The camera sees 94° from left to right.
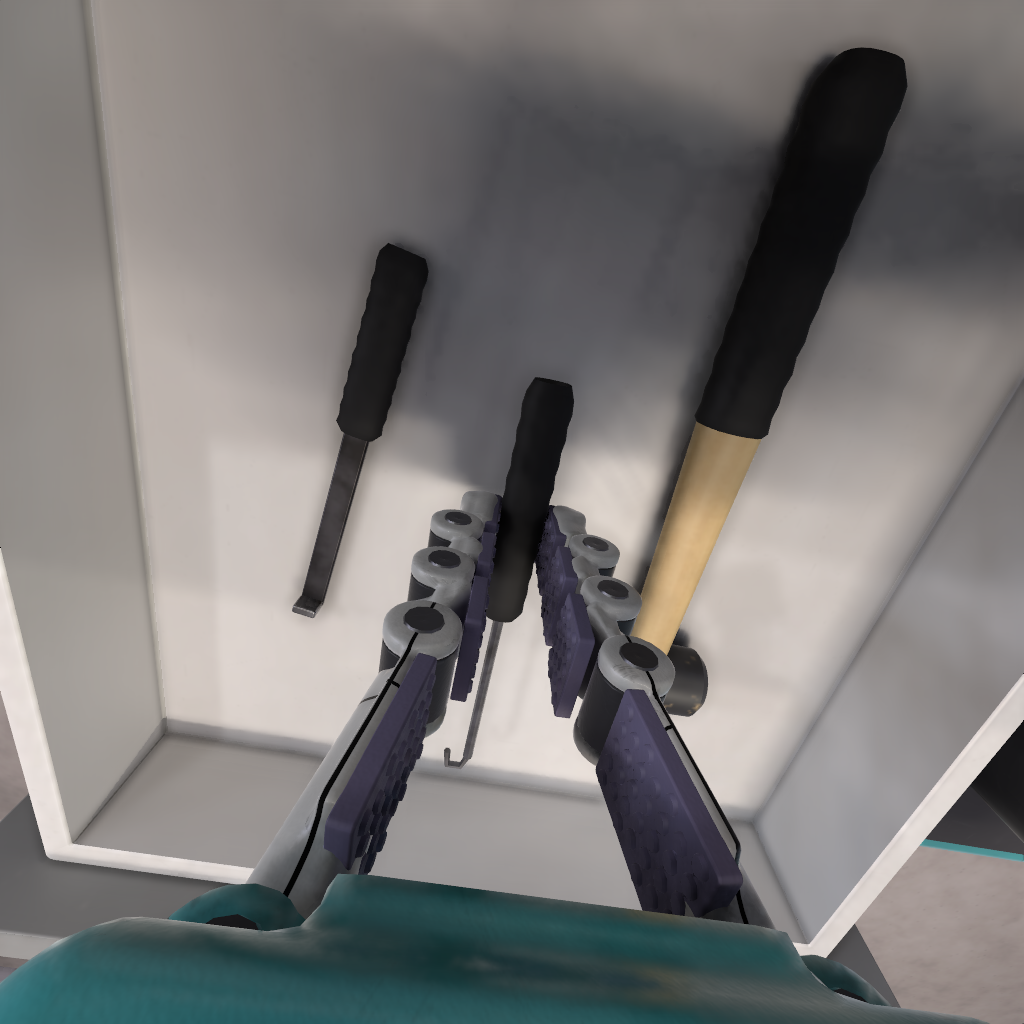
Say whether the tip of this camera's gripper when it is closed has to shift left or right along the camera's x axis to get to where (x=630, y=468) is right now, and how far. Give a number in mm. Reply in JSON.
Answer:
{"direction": "right", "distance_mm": 46}

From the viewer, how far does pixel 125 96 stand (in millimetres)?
149

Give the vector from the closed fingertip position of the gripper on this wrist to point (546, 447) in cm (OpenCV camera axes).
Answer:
(0.8, -3.3, -0.5)

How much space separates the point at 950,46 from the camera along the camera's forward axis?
0.465ft

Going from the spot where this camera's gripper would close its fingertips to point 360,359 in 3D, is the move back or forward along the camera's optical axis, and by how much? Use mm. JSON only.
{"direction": "forward", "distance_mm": 20}

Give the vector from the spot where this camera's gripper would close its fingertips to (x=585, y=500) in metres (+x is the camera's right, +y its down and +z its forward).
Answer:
(0.029, -0.018, 0.050)

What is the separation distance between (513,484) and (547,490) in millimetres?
11

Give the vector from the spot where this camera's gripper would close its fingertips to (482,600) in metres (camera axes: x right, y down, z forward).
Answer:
(-0.009, 0.006, -0.047)

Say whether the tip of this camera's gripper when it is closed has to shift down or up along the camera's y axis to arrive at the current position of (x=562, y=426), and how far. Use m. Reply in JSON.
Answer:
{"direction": "up", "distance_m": 0.039}

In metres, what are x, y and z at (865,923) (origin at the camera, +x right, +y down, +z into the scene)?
(0.843, 0.982, 1.137)

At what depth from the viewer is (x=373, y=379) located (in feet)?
0.564

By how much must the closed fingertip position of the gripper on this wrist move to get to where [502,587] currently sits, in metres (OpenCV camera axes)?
(-0.005, 0.013, 0.015)

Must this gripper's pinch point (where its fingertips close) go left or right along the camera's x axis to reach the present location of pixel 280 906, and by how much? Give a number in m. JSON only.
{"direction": "left", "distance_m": 0.025}

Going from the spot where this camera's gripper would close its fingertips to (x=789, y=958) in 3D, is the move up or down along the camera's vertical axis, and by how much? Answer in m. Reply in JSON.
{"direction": "down", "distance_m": 0.028}

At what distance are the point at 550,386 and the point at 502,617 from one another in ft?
0.266

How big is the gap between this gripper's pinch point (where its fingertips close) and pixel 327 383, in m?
0.101

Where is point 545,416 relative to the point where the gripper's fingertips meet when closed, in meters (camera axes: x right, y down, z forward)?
(0.008, -0.041, -0.009)

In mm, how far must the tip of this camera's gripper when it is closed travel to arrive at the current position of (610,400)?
75

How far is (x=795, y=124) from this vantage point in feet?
0.490
